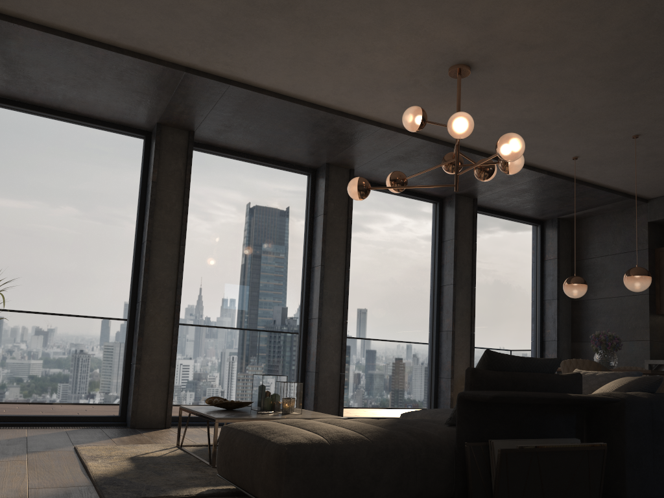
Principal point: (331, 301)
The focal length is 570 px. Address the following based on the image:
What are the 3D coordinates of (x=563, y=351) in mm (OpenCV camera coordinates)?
(3346, 716, 8265)

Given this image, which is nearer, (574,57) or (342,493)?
(342,493)

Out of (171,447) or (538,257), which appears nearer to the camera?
(171,447)

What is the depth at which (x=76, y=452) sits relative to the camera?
12.6 feet

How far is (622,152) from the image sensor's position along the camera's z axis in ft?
19.8

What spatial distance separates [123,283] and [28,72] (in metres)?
2.03

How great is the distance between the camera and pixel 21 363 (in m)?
5.26

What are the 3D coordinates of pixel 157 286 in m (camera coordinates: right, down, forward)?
(-1.71, -0.15, 5.63)

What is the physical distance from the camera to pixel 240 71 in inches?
187

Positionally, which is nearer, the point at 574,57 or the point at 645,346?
the point at 574,57

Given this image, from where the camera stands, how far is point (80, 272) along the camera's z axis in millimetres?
5560

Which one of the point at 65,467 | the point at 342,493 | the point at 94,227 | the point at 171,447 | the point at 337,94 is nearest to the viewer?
the point at 342,493

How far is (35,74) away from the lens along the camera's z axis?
487cm

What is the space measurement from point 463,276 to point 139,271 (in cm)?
405

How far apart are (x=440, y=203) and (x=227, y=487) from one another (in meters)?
5.64

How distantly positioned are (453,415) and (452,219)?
4860 millimetres

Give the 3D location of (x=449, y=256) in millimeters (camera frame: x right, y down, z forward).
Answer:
(1530, -589, 7487)

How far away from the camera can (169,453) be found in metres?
3.88

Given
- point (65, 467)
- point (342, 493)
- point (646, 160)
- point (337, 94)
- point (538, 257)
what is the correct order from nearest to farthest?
point (342, 493)
point (65, 467)
point (337, 94)
point (646, 160)
point (538, 257)

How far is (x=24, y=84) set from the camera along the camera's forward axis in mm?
5058

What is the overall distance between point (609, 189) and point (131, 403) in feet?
20.1

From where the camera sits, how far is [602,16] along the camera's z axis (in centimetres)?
380

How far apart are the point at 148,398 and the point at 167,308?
883 millimetres
